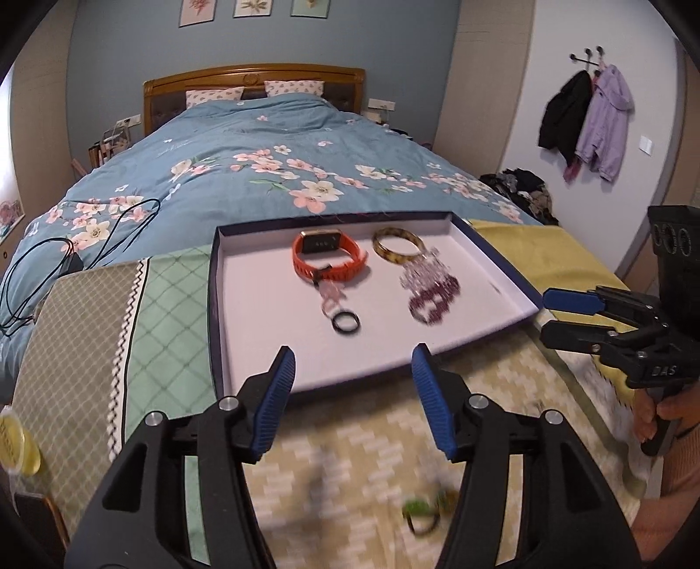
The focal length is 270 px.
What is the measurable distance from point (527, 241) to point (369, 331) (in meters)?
0.36

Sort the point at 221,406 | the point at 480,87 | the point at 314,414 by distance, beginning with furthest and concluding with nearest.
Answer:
the point at 480,87 → the point at 314,414 → the point at 221,406

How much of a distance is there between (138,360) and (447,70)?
2949 millimetres

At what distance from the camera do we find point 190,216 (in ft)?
1.32

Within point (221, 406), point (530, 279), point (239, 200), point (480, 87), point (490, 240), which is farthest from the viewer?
point (480, 87)

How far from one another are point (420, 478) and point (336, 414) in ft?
0.23

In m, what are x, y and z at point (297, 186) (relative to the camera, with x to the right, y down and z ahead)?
(-0.117, -0.202, 0.539)

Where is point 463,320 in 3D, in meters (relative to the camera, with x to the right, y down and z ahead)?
(0.105, 0.036, 0.238)

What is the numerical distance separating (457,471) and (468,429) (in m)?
0.11

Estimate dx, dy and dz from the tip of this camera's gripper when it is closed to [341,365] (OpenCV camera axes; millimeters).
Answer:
(-8, 25, 57)

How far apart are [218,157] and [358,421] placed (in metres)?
0.75

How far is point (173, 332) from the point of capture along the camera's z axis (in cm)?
18.1

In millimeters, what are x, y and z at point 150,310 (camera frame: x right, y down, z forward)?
(-182, 26, 192)

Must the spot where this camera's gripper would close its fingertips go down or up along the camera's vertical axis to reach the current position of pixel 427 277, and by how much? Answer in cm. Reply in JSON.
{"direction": "up", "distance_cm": 3.9}

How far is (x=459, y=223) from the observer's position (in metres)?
0.34

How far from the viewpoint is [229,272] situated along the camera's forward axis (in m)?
0.24

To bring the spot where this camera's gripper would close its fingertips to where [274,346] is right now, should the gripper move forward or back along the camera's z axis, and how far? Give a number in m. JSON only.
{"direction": "forward", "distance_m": 0.061}

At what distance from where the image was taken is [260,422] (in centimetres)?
7.0

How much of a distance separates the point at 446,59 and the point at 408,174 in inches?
83.68

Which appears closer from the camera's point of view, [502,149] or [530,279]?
[530,279]

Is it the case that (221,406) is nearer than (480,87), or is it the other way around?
(221,406)

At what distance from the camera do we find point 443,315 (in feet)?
0.78

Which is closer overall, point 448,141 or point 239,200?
point 239,200

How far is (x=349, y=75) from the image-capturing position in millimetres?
1731

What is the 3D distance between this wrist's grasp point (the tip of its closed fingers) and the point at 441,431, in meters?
0.07

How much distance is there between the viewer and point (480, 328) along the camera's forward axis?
23.2cm

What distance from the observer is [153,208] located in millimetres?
520
